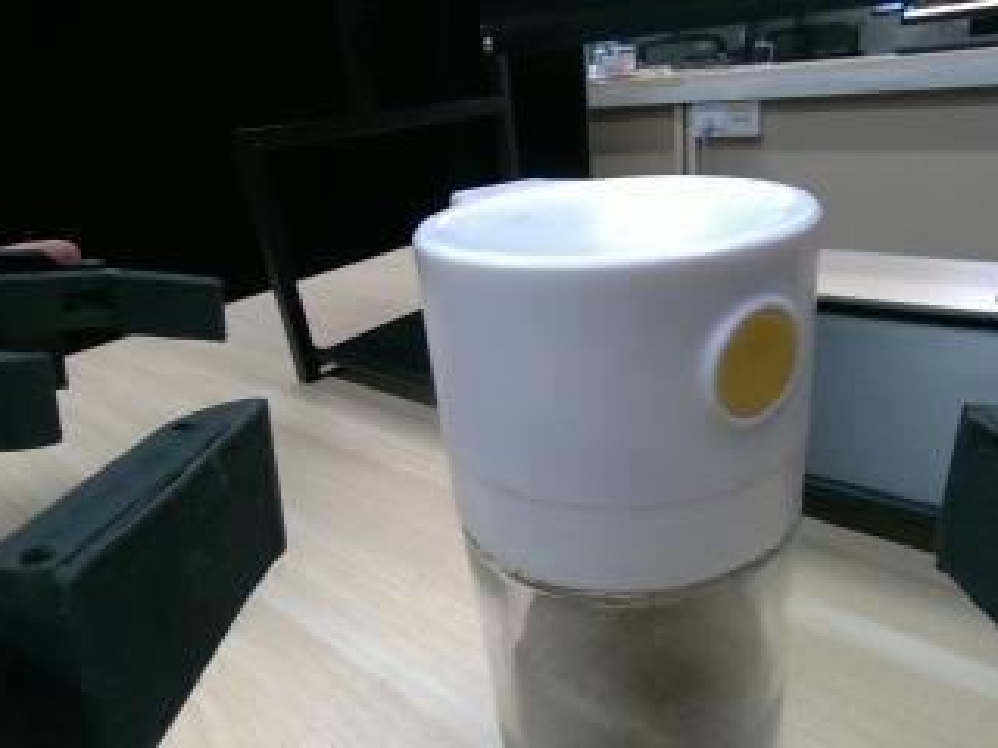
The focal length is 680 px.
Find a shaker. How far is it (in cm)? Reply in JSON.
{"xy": [625, 434], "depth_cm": 9.1}
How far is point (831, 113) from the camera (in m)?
1.516
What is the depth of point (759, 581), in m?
0.107
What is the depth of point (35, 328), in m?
0.250
